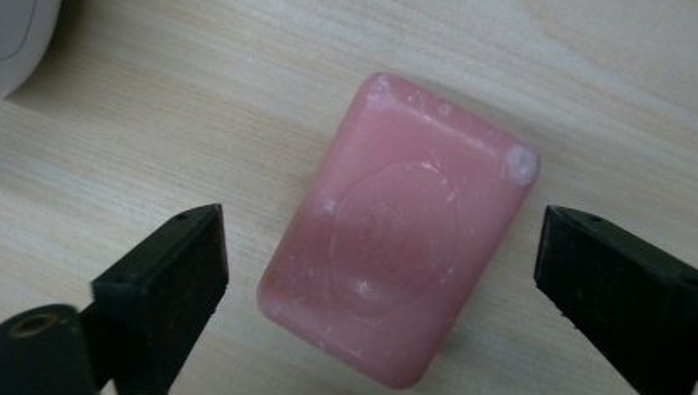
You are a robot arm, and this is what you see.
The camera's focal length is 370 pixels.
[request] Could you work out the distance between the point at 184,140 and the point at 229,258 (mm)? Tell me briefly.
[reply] Somewhere around 46 millimetres.
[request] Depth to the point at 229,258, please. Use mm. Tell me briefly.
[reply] It's 133 millimetres away.
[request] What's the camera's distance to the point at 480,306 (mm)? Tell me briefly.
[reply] Approximately 126 millimetres.
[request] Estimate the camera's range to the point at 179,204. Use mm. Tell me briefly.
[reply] 134 millimetres.
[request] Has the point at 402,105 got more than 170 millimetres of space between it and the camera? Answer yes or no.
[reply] no
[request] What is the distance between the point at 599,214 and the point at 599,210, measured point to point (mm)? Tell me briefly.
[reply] 1 millimetre
